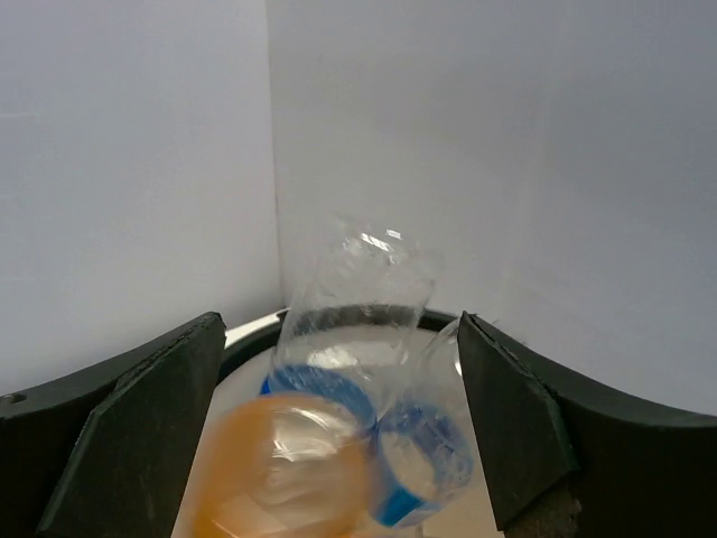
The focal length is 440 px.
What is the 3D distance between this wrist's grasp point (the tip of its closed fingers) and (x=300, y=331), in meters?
0.106

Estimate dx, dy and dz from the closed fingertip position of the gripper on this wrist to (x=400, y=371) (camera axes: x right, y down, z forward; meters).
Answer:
(0.030, 0.039, 0.106)

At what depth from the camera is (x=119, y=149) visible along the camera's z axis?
490 mm

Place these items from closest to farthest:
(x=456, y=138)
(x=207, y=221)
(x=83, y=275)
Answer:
(x=456, y=138) → (x=83, y=275) → (x=207, y=221)

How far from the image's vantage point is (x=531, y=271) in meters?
0.349

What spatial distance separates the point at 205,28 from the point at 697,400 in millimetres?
576

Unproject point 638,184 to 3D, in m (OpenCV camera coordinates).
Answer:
(0.175, -0.057, 0.272)

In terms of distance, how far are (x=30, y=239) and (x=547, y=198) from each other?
517 millimetres

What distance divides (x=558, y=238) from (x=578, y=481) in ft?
0.935

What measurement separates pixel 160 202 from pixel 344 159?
238 mm

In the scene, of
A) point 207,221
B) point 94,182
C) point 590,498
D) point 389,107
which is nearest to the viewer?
point 590,498

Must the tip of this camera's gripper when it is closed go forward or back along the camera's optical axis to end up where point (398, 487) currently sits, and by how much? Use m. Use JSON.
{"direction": "forward", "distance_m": 0.071}

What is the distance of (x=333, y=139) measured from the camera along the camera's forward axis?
0.502 m

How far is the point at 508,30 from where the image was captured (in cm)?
31.0

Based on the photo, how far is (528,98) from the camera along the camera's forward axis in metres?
0.312

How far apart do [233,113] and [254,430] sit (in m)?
0.461

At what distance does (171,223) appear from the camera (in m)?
0.563

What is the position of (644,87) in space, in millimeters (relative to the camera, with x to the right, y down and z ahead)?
(168, -110, 255)

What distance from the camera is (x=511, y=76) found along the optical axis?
1.042ft

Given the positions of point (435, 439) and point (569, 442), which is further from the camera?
point (435, 439)

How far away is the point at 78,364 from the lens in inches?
21.95

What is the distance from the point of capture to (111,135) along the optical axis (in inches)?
18.88

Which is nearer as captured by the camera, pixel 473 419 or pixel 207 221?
pixel 473 419

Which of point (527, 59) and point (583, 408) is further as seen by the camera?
point (527, 59)

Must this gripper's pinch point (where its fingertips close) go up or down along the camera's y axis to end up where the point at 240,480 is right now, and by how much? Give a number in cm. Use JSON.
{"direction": "down", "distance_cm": 7.2}

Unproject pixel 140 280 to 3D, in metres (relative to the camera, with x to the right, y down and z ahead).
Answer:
(-0.283, 0.006, 0.566)

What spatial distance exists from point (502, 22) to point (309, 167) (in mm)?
298
